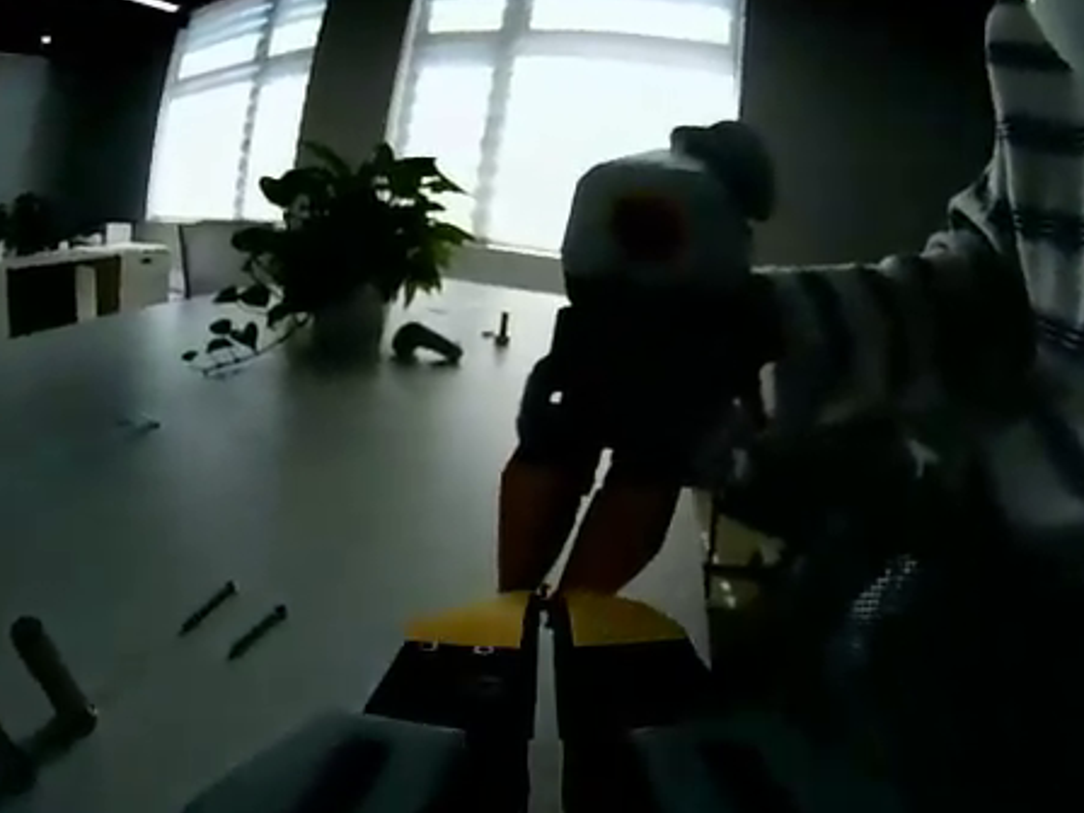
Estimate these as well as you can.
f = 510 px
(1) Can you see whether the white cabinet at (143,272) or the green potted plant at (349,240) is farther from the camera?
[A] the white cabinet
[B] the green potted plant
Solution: [A]
